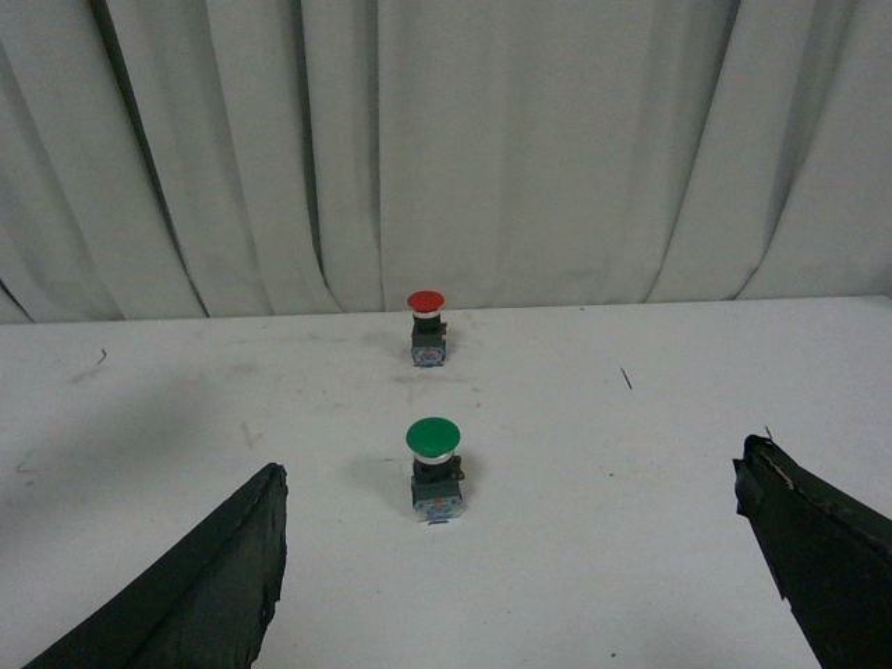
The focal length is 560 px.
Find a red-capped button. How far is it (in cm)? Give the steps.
Pixel: (425, 300)
Edge pixels: (407, 301), (443, 301)
Size in pixels = 443 - 407 = 36 px
Real size ≈ 3.7 cm
Distance = focal length · real size / size in pixels = 560 · 3.7 / 36 = 57.6 cm
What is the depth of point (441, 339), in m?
0.58
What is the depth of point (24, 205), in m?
0.62
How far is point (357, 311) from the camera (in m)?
0.71
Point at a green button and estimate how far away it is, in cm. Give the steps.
Pixel: (432, 438)
Edge pixels: (409, 448), (454, 425)
Size in pixels = √((454 - 409)² + (448 - 425)²) = 51 px
Real size ≈ 3.5 cm
Distance = focal length · real size / size in pixels = 560 · 3.5 / 51 = 38.4 cm
